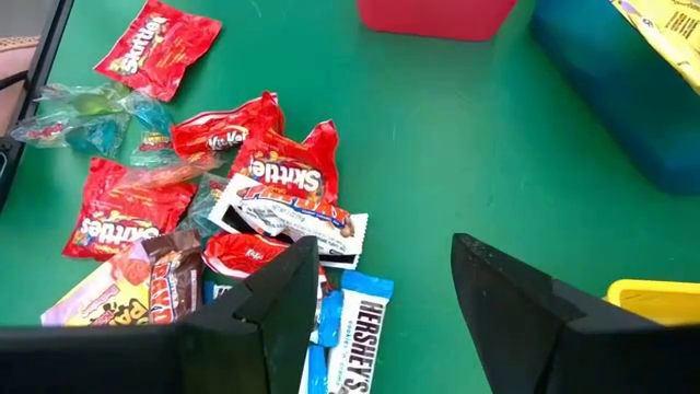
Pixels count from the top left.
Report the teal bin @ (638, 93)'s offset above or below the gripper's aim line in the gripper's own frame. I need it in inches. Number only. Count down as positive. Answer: -1.5
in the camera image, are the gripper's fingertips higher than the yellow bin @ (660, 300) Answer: Yes
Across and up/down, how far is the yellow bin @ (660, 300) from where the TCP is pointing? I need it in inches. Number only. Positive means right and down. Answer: [5.6, 2.1]
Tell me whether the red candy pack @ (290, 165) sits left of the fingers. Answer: Yes
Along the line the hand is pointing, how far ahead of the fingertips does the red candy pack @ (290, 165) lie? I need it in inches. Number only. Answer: 5.4
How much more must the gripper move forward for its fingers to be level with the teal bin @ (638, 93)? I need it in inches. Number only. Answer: 4.9
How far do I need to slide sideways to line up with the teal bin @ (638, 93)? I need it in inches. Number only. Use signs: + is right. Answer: 6.4
